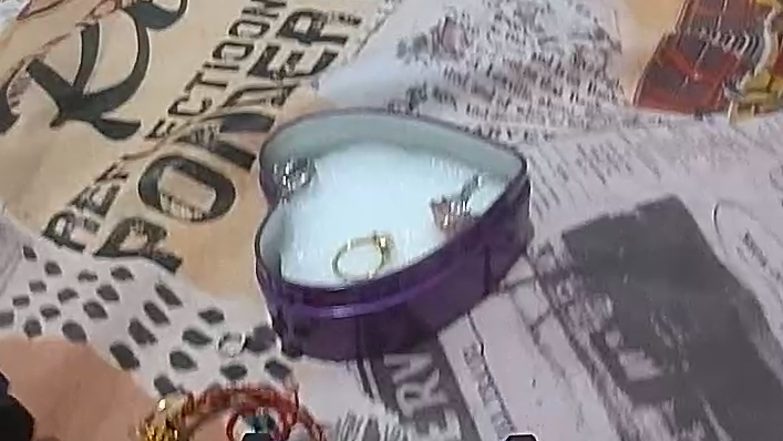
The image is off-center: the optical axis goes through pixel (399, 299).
Operator: Where is the small reddish earring located with respect to the camera? Answer as x, y, z in cm, with axes x right, y down, z forward.
Robot: (2.4, -2.5, 22.7)
